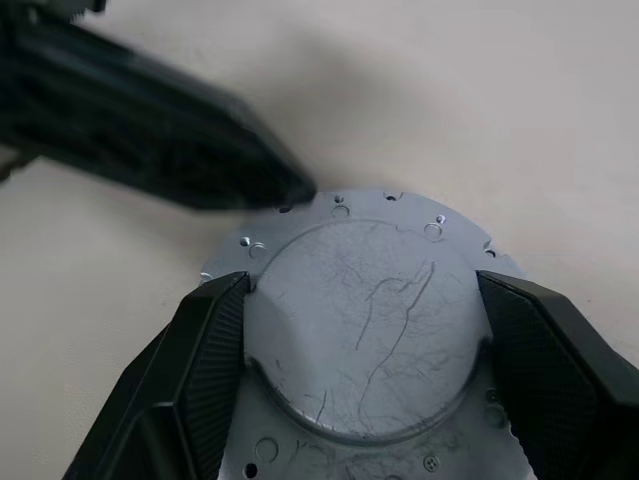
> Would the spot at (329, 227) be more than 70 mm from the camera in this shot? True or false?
True.
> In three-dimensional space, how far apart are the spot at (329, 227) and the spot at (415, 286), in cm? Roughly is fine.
3 cm.
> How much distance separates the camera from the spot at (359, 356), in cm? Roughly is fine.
9 cm.
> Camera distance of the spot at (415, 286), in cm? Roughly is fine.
10 cm.
